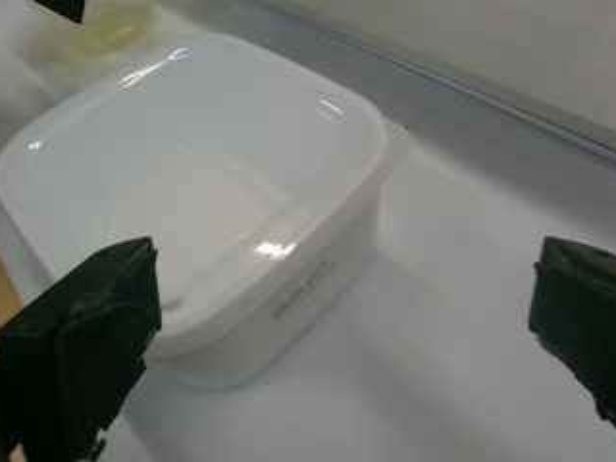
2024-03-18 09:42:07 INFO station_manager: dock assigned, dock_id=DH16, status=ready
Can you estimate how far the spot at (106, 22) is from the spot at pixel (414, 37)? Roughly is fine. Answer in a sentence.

The spot at pixel (414, 37) and the spot at (106, 22) sit about 225 millimetres from each other.

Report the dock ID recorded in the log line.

The dock ID is DH16.

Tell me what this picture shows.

A white, rounded-square container with a glossy lid sits on a white surface between two dark gripper fingers, with part of a clear yellowish object in the top left corner.

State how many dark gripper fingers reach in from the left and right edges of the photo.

Two gripper fingers.

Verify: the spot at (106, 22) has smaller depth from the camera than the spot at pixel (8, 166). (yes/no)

no

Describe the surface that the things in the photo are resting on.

They are resting on a smooth, plain white surface.

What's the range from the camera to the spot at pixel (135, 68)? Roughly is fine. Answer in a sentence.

The depth of the spot at pixel (135, 68) is 169 millimetres.

